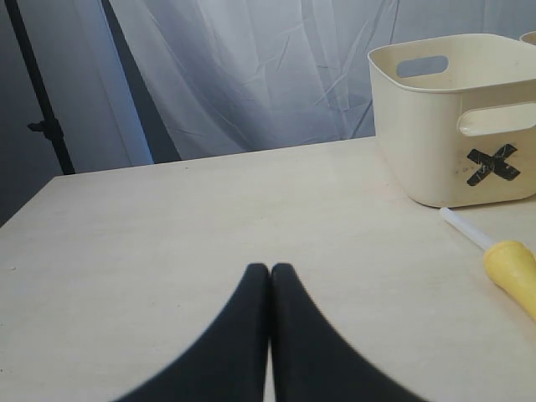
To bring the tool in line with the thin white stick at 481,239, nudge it right.
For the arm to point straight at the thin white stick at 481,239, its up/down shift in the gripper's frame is 12 centimetres down.
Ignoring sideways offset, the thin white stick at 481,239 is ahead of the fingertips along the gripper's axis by 26 centimetres.
